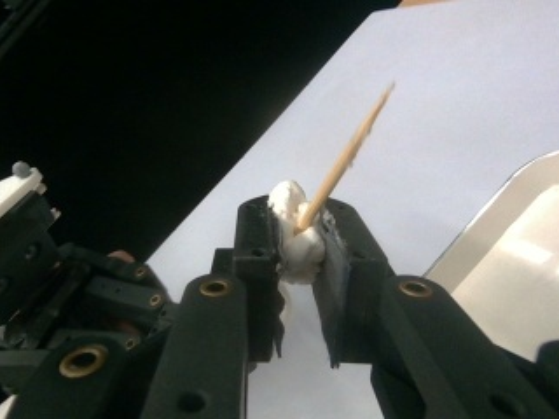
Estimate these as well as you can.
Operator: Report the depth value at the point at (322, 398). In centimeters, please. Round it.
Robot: Roughly 22 centimeters.
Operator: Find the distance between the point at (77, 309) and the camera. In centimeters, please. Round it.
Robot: Roughly 17 centimeters.
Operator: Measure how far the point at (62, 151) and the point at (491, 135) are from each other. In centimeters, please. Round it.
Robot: Roughly 82 centimeters.
